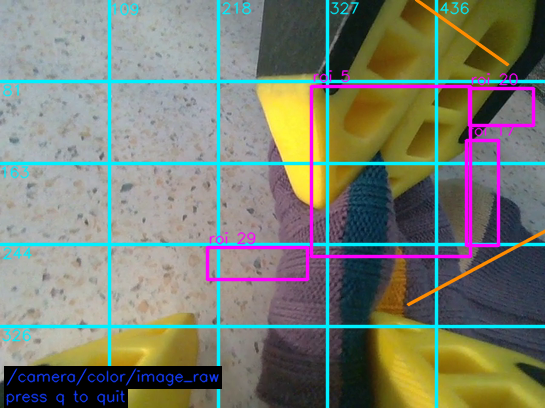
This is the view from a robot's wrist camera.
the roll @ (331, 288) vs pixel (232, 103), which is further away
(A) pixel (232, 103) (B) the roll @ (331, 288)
(A)
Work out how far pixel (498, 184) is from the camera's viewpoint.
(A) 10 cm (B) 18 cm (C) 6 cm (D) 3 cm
(B)
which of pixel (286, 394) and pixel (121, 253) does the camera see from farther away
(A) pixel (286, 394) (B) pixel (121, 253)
(B)
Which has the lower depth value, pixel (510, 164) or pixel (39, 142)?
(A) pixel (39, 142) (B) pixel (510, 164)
(A)
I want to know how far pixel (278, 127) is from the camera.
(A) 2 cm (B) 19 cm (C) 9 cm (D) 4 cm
(C)
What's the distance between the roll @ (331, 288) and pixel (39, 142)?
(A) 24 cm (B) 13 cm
(B)
